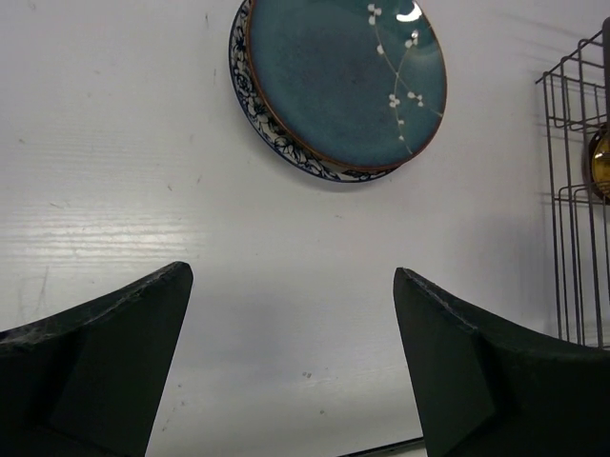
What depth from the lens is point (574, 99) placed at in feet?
1.76

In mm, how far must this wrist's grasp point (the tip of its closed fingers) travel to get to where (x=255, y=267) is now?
207

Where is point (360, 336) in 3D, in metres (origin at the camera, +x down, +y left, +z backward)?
(0.107, -0.057, -0.383)

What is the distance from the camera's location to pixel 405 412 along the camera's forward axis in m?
0.39

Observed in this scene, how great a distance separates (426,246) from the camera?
16.61 inches

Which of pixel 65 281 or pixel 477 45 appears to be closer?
pixel 65 281

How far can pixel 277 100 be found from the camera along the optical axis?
1.066 feet

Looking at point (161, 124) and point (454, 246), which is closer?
point (161, 124)

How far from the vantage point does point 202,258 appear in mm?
336

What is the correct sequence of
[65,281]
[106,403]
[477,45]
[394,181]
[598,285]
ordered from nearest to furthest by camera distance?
[106,403], [65,281], [394,181], [477,45], [598,285]

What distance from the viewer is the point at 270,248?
358 millimetres

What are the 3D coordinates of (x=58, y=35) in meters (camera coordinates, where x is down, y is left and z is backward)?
(-0.165, 0.207, -0.311)

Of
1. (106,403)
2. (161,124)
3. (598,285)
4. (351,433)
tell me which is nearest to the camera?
(106,403)

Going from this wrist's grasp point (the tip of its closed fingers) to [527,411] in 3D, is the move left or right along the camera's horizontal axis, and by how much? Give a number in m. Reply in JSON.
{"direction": "right", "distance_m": 0.043}

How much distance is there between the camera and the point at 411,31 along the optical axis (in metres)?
0.39

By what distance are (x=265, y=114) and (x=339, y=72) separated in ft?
0.31

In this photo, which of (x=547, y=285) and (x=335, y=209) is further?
(x=547, y=285)

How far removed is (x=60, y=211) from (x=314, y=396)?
0.28 meters

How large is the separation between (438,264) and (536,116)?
26.5 cm

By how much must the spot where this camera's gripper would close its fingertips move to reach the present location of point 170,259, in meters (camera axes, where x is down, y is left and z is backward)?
(0.007, 0.112, -0.177)

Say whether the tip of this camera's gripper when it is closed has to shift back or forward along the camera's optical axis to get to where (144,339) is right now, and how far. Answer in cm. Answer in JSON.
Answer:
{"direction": "back", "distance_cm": 3.9}

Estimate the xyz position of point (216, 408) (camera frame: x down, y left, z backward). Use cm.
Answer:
(15.6, 7.8, -32.8)

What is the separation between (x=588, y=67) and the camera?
1.817ft

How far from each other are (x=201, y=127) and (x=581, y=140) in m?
0.53

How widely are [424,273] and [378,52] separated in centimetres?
24.1

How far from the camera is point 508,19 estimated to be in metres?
0.51

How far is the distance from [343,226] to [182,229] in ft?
0.52
